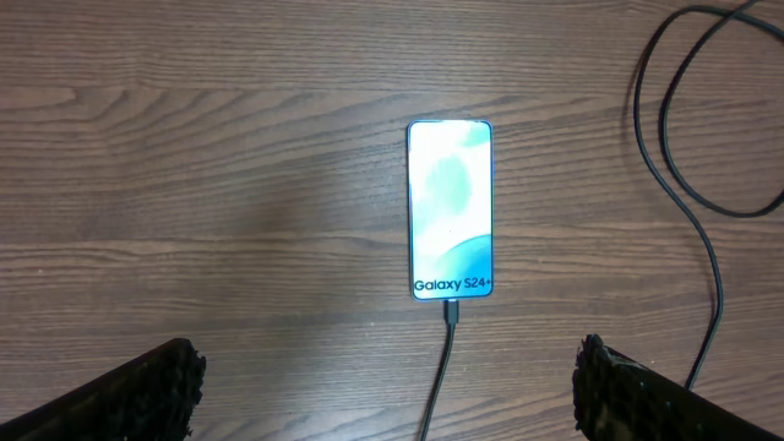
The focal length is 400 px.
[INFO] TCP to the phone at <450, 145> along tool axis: 26.9 centimeters
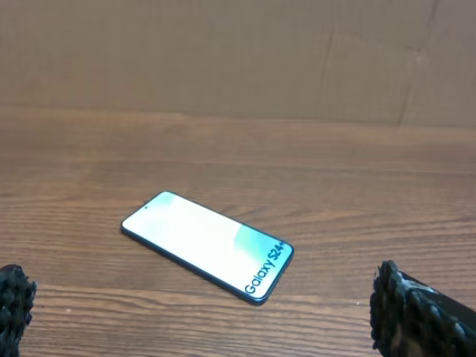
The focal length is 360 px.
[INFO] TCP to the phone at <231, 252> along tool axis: 18.7 centimeters
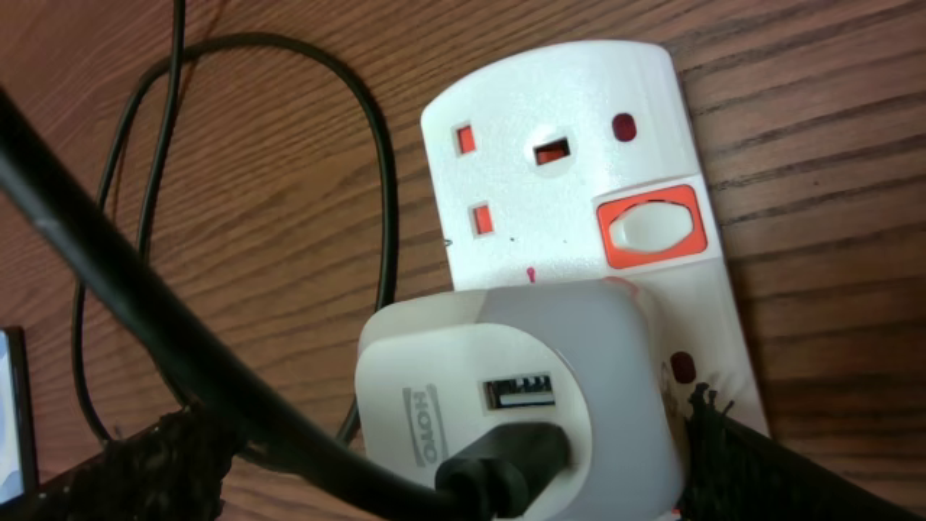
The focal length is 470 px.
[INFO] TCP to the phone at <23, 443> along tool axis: 17.3 centimeters
